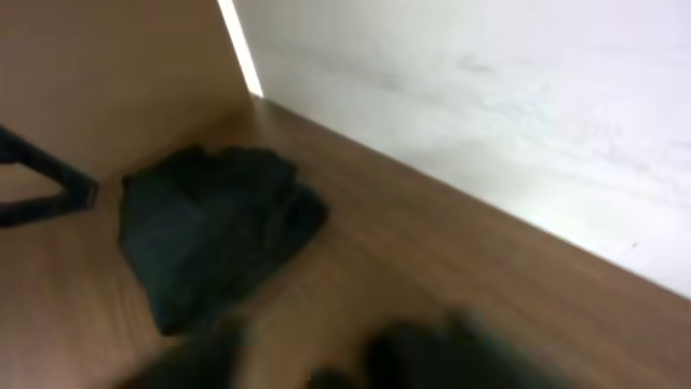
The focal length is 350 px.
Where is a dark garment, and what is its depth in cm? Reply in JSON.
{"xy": [221, 215], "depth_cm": 38.3}
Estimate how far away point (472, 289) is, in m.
0.362
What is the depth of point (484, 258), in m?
0.387
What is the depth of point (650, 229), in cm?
31.2
